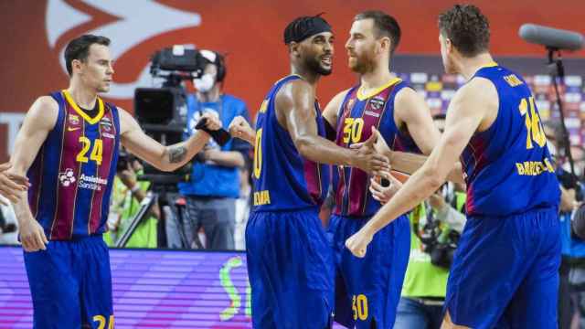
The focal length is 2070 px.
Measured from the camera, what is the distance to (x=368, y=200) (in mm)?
12477

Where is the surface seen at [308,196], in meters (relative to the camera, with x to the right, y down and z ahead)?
(0.09, 0.17, 11.41)

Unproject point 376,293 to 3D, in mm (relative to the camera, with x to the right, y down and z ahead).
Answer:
(501, 775, 12375)

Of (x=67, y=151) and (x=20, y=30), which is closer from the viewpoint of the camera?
(x=67, y=151)

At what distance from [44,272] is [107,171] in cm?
87

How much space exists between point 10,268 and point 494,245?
5792 mm

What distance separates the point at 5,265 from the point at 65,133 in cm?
312

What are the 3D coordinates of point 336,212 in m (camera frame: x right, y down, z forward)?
(0.27, 0.30, 12.76)

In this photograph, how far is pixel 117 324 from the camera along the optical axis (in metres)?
14.8

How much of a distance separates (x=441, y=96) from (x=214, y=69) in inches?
178

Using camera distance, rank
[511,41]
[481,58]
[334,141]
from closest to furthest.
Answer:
[481,58] < [334,141] < [511,41]

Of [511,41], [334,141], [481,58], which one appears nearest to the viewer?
[481,58]

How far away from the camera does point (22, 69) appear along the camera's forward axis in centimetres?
2434

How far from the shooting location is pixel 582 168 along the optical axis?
18.9 m

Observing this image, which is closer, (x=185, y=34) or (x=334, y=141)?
(x=334, y=141)

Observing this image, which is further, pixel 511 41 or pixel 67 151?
pixel 511 41

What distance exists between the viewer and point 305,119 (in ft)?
35.8

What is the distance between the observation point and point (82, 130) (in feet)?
41.0

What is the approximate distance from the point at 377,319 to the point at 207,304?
275 cm

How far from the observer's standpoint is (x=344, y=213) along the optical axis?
12617mm

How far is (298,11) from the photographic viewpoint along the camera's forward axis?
77.2 ft

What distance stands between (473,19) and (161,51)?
7.56 m

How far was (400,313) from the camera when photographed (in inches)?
579
